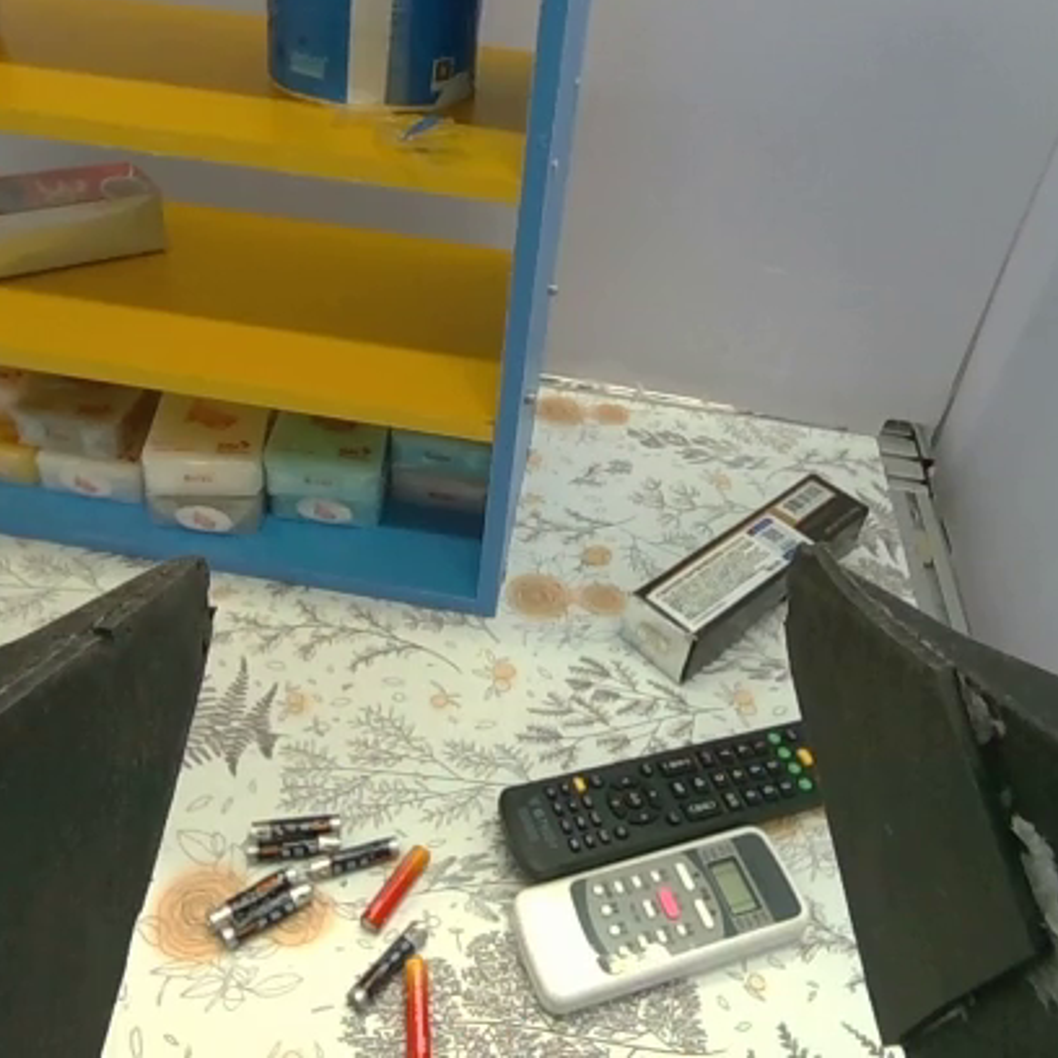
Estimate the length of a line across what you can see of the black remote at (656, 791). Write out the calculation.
Actual size ~ 4.6 cm
Edges: (647, 755), (670, 845)
Size in pixels = sqrt((670 - 647)**2 + (845 - 755)**2) = 93 px
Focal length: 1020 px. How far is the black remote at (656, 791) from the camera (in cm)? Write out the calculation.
Distance from the camera = focal length * actual size / size in pixels = 1020 * 4.6 / 93 = 50.5 cm
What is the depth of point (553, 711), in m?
0.563
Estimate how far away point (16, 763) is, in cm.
9.0
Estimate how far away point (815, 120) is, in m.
0.706
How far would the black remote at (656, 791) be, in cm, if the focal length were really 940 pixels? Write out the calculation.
Distance from the camera = focal length * actual size / size in pixels = 940 * 4.6 / 93 = 46.5 cm
